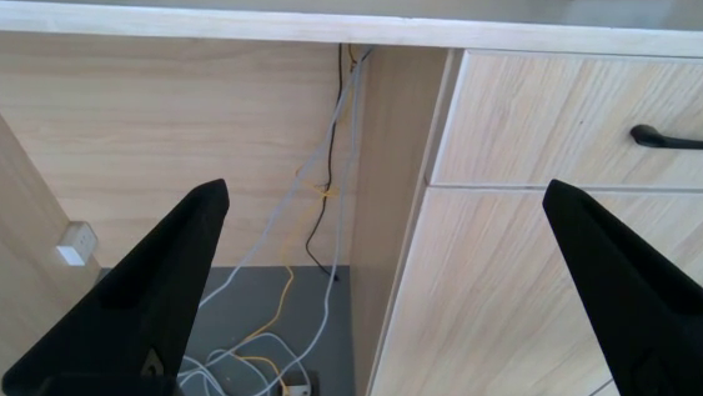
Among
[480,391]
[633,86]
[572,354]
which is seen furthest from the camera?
[480,391]

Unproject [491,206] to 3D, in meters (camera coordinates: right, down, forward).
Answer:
(0.140, 0.010, 0.404)

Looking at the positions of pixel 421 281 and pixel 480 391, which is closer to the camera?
pixel 421 281

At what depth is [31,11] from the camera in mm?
270

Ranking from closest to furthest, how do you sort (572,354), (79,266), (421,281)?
1. (421,281)
2. (572,354)
3. (79,266)

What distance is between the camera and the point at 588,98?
1.081 ft

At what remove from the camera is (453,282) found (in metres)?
0.48

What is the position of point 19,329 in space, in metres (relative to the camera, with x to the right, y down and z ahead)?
(-0.732, 0.289, 0.884)

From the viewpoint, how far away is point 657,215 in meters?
0.44

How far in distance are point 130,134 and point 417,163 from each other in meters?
0.74

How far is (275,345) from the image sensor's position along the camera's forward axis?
42.98 inches

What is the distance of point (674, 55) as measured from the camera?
0.30 meters

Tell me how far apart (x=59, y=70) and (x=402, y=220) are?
0.75 metres

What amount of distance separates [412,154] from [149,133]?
699 mm

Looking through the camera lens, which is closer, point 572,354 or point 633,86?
point 633,86

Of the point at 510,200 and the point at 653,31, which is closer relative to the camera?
the point at 653,31

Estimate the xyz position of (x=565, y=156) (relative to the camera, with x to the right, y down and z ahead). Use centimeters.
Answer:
(20.1, -3.8, 37.8)

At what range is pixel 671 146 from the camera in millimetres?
339

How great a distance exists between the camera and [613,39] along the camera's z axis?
11.43 inches

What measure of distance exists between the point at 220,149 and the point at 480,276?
26.28 inches

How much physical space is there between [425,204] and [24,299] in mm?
967

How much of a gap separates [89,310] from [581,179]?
0.43 meters

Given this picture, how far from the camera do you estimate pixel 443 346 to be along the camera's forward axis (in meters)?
0.59
